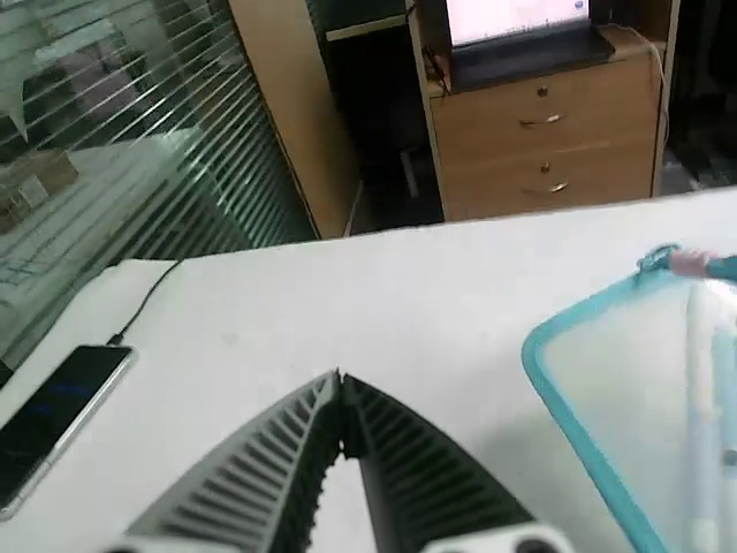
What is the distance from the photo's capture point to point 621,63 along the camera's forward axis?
4.168 ft

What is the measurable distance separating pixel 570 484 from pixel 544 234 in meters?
0.232

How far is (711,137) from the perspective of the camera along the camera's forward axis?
1776mm

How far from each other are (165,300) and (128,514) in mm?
266

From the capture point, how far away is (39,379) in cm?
55.4

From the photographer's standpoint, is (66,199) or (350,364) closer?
(350,364)

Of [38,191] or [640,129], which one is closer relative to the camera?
[38,191]

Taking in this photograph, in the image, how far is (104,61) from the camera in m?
0.785

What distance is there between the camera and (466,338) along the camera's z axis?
397mm

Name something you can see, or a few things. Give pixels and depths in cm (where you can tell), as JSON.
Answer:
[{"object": "pouch", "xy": [599, 369]}, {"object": "dark phone", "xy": [46, 421], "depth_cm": 49.2}, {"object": "wooden drawer cabinet", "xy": [541, 128], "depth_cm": 139.6}]

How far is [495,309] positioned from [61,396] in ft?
1.394

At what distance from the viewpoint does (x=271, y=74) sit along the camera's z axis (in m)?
1.229

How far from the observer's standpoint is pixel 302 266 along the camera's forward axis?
1.804 ft

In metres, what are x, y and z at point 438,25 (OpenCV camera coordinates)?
(0.203, -0.752, 1.529)

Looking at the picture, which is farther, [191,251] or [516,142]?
[516,142]

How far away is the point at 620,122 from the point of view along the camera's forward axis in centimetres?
135.9

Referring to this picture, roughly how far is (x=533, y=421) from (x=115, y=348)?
430 mm

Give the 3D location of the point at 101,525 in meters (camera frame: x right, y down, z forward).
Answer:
(-0.196, 0.178, 0.382)
